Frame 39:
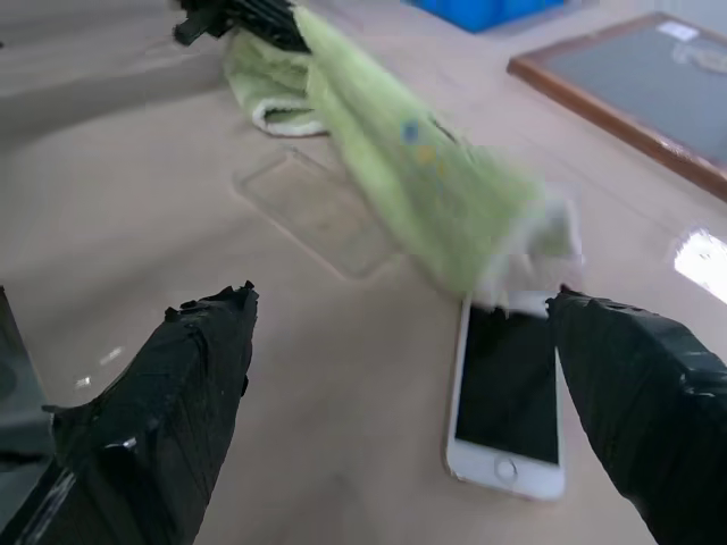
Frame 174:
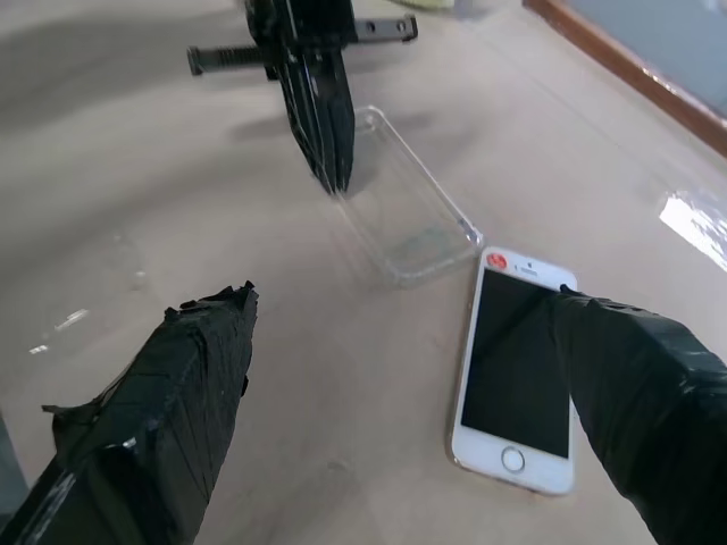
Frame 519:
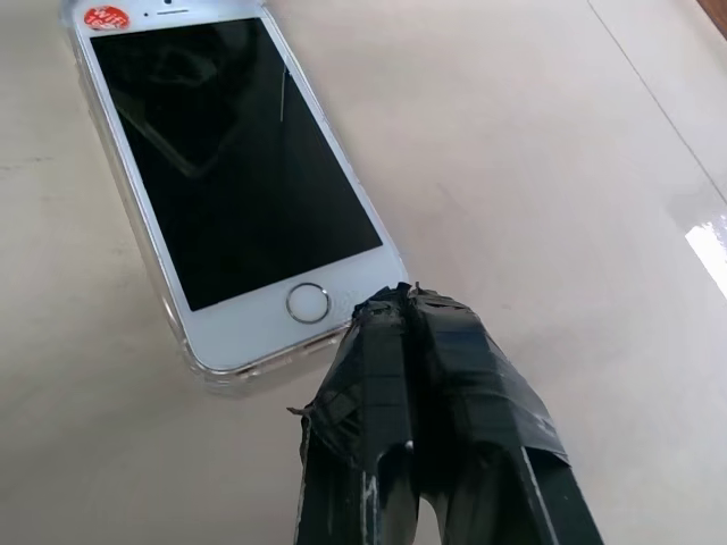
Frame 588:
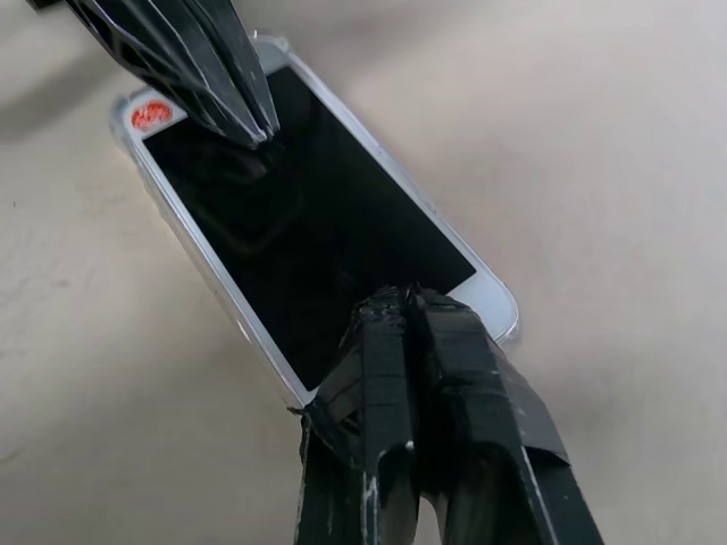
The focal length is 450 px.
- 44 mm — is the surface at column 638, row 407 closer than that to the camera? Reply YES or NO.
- NO
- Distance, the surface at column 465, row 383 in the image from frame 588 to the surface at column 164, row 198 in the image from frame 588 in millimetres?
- I get 101 mm.
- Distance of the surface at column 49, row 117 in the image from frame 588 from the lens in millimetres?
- Looks like 143 mm.
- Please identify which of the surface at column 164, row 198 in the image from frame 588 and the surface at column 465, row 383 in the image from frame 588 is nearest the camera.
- It looks like the surface at column 465, row 383 in the image from frame 588 is nearer.
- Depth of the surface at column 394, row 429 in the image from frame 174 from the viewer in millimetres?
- Close to 186 mm.
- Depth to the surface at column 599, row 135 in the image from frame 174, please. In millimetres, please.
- It's roughly 309 mm from the lens.
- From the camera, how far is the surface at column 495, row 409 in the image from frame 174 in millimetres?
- 194 mm.
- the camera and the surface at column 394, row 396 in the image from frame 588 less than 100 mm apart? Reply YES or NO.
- YES
